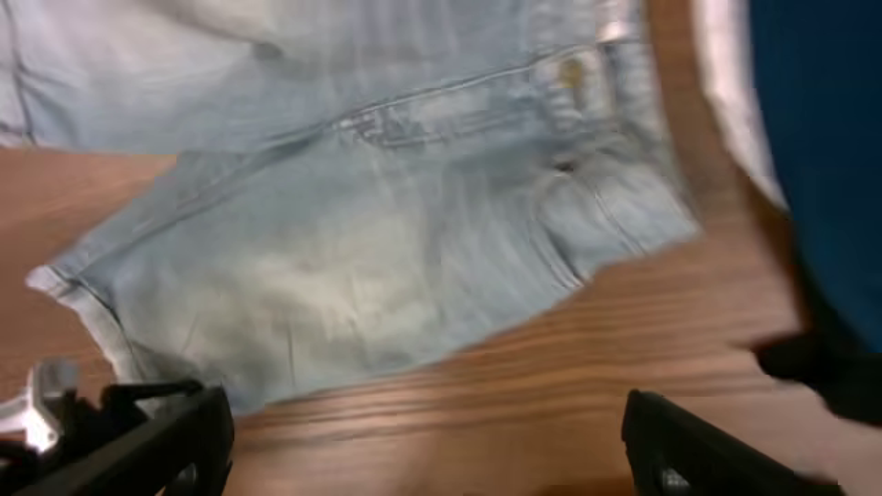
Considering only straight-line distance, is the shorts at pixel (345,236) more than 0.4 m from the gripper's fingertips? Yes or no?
No.
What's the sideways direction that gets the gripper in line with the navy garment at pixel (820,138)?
Right.
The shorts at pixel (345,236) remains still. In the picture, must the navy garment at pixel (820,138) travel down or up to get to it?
Down.
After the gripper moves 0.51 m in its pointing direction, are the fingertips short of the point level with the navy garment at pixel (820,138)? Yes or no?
No.
